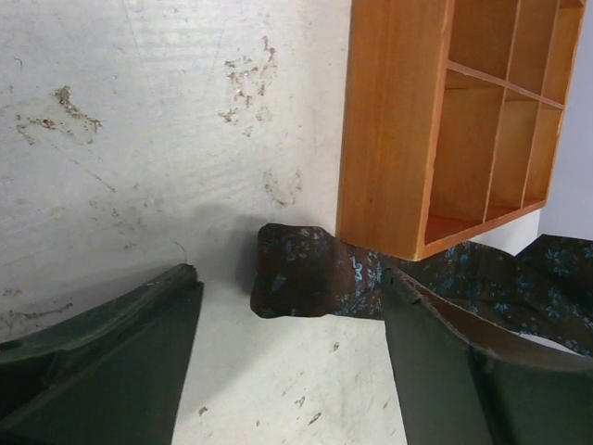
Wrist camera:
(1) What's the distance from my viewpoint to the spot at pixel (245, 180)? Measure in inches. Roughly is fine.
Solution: Somewhere near 6 in.
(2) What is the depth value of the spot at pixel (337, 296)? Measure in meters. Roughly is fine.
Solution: Its depth is about 0.16 m.
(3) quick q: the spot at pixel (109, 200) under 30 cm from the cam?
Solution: yes
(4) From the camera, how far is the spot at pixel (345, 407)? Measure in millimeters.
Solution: It's 264 mm away.
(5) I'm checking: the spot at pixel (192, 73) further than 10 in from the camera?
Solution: no
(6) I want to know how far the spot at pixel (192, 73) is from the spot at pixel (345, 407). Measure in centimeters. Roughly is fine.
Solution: Approximately 23 cm.
